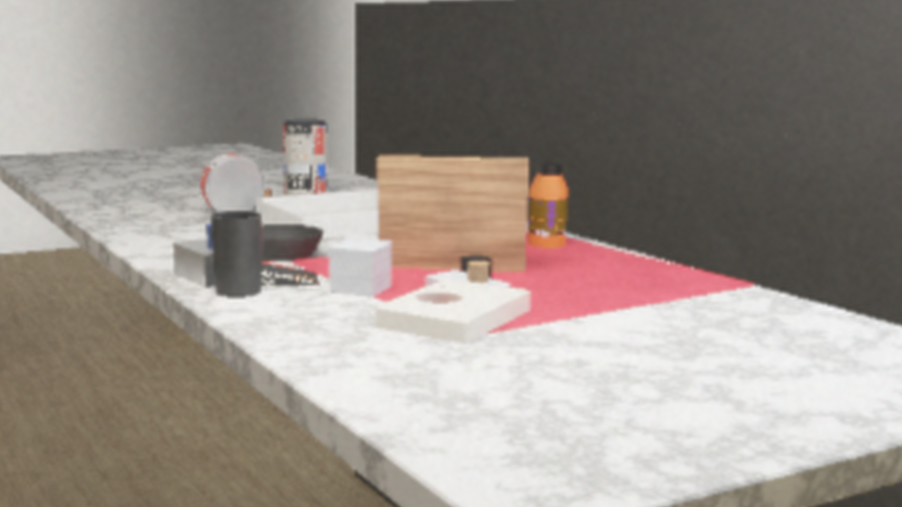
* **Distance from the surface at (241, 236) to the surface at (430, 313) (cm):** 22
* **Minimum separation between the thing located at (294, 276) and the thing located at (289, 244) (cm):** 4
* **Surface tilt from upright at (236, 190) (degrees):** 0
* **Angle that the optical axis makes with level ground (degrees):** 12
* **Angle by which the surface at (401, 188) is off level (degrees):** 90
